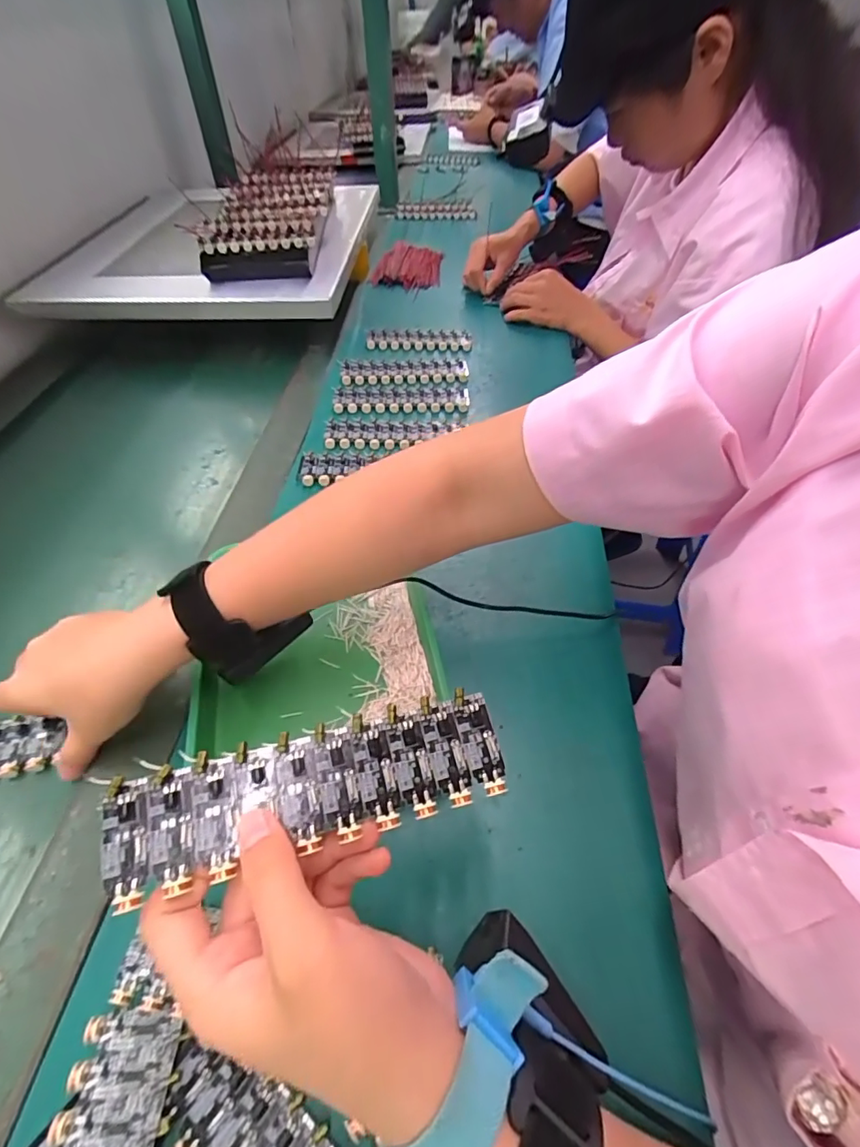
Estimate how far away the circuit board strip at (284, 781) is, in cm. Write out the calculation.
Edge pixels: (100, 853), (494, 727)
Real span ~ 16.7 cm
Span in pixels = sqrt((494 - 100)**2 + (853 - 727)**2) = 414 px
Focal length ~ 500 px
Depth = focal length * real span / span in pixels = 500 * 16.7 / 414 = 20.2 cm
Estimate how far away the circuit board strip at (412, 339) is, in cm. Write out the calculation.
Edge pixels: (365, 340), (472, 341)
Real span ~ 14.2 cm
Span in pixels = sqrt((472 - 365)**2 + (341 - 340)**2) = 107 px
Depth = focal length * real span / span in pixels = 500 * 14.2 / 107 = 66.4 cm
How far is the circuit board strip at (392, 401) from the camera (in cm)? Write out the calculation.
Edge pixels: (332, 403), (469, 400)
Real span ~ 15.9 cm
Span in pixels = sqrt((469 - 332)**2 + (403 - 400)**2) = 137 px
Depth = focal length * real span / span in pixels = 500 * 15.9 / 137 = 58.0 cm
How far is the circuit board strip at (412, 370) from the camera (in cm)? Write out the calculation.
Edge pixels: (339, 373), (468, 370)
Real span ~ 15.8 cm
Span in pixels = sqrt((468 - 339)**2 + (373 - 370)**2) = 129 px
Depth = focal length * real span / span in pixels = 500 * 15.8 / 129 = 61.2 cm
